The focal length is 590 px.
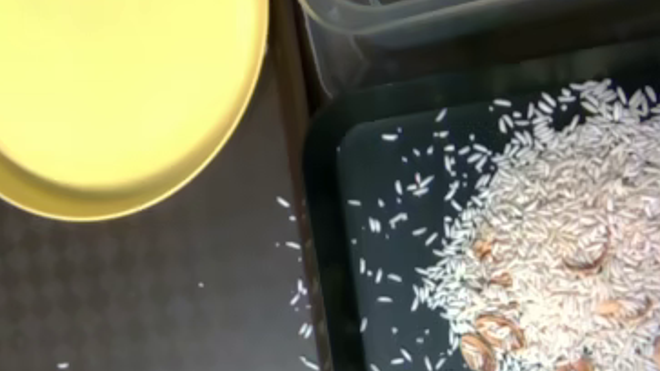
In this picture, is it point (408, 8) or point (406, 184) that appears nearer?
point (408, 8)

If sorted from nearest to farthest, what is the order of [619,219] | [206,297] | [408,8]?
[408,8]
[619,219]
[206,297]

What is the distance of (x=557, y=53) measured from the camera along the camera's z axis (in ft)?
0.845

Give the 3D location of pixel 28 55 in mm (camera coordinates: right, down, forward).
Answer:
(-155, -68, 285)

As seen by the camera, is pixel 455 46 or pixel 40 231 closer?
pixel 455 46

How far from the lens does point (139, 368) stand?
0.936 feet

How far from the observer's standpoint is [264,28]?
26.1cm

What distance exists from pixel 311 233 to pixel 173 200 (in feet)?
0.229

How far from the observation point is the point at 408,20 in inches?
6.82

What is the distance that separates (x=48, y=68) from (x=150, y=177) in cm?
7.9

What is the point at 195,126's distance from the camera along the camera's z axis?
0.275 metres

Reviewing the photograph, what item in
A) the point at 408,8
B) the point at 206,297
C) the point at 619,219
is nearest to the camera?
the point at 408,8

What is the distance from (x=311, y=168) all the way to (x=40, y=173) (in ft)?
0.462

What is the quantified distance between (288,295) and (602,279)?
130 mm

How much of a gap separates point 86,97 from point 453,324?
20.4cm

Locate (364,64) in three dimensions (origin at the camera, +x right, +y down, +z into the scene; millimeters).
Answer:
(14, -53, 270)

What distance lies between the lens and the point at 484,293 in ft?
0.869

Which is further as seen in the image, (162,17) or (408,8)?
(162,17)

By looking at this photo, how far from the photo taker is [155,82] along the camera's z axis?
0.278 m

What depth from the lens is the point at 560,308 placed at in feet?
0.855

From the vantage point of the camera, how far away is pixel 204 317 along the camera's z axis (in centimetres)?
28.1

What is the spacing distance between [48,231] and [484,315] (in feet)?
0.708

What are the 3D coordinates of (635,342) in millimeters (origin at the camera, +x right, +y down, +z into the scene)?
(121, 64, 258)
